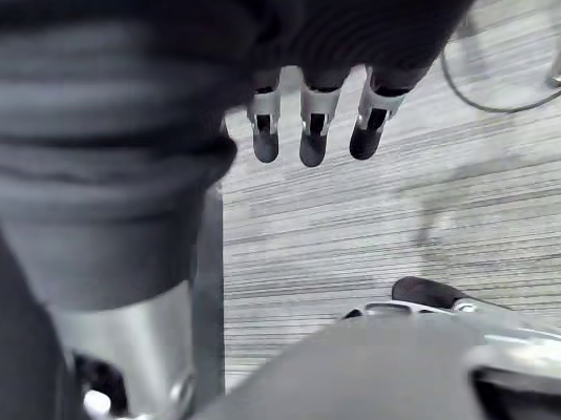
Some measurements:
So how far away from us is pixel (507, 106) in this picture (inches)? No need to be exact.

22 inches.

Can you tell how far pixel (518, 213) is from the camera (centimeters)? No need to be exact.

54 centimeters.

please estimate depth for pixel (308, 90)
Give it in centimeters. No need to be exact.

14 centimeters.

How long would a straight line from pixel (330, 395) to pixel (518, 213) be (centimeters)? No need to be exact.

59 centimeters.

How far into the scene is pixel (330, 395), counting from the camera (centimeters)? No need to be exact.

9 centimeters.

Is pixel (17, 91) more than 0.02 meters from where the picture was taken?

Yes.

